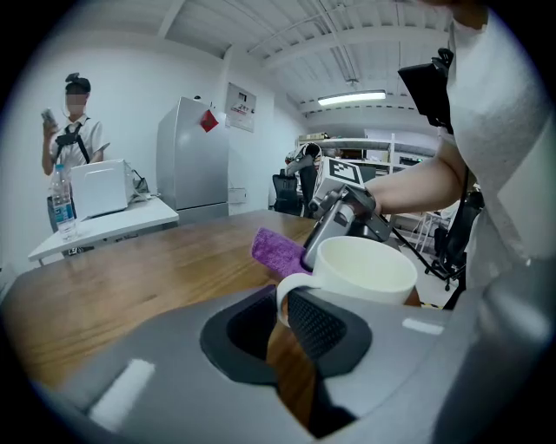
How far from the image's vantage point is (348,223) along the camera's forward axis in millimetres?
173

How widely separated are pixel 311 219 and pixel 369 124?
3596 millimetres

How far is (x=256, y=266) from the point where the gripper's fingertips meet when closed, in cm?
13.5

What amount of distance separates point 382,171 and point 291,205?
6.313 ft

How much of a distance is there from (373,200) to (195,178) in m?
1.159

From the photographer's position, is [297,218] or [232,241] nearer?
[232,241]

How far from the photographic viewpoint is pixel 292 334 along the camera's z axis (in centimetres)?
11.6

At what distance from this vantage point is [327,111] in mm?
2747

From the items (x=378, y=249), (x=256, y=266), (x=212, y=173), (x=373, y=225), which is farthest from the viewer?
(x=212, y=173)

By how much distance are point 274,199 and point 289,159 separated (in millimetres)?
1266

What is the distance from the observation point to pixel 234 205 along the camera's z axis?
69.96 inches

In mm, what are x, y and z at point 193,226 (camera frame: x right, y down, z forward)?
(-292, 17, 389)

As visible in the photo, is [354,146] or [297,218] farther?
[354,146]

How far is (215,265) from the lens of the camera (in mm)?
219

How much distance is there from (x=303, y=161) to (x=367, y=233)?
1.129 metres

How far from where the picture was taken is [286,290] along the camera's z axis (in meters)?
0.097

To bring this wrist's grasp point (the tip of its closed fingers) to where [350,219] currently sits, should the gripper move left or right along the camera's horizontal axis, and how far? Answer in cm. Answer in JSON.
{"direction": "right", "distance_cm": 9.5}

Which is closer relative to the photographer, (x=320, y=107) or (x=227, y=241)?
(x=227, y=241)

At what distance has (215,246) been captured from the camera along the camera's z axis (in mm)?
285

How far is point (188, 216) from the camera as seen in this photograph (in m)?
0.932

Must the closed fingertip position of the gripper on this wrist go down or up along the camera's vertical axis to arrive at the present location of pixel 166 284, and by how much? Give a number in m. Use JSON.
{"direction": "down", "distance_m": 0.046}

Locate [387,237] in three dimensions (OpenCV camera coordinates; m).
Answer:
(0.172, 0.025, 0.178)

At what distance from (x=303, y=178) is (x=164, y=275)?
1386 millimetres

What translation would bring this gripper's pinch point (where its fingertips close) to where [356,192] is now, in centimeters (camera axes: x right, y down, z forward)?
(10.5, -9.7, 6.9)

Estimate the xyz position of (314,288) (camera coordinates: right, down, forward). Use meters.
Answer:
(0.025, 0.051, 0.092)

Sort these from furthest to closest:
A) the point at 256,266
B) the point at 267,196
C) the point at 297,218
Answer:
the point at 267,196 > the point at 297,218 > the point at 256,266

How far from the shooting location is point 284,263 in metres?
0.153
